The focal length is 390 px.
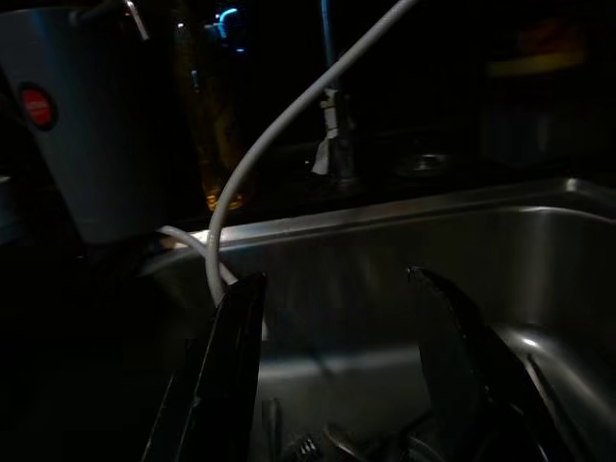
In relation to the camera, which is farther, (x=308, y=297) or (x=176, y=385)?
(x=308, y=297)

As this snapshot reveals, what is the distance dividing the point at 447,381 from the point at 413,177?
436 millimetres

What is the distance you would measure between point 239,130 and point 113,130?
0.149 m

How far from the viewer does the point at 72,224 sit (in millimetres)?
556

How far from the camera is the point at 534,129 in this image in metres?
0.461

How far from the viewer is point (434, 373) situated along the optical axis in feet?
0.289

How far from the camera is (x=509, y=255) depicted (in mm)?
453

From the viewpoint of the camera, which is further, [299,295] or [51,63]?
[299,295]

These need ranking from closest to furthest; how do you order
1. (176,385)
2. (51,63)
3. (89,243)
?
1. (176,385)
2. (51,63)
3. (89,243)

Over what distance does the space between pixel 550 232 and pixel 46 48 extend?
554 mm

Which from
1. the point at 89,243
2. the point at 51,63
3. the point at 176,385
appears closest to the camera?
the point at 176,385

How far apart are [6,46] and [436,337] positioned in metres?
0.480

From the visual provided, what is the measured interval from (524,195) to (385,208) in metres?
0.162

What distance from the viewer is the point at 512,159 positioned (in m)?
0.484

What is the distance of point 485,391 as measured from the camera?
0.066 m

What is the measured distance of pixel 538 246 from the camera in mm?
437

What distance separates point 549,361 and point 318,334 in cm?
27.4

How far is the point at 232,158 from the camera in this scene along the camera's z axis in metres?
0.490

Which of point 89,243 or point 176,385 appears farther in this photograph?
point 89,243

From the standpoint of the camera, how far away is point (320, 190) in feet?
1.698

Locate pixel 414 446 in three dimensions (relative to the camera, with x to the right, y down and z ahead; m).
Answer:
(0.112, 0.238, 0.406)

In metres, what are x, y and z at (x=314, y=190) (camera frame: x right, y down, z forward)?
(0.007, -0.043, 0.522)

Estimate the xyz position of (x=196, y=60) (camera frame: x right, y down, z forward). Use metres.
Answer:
(-0.128, -0.184, 0.442)
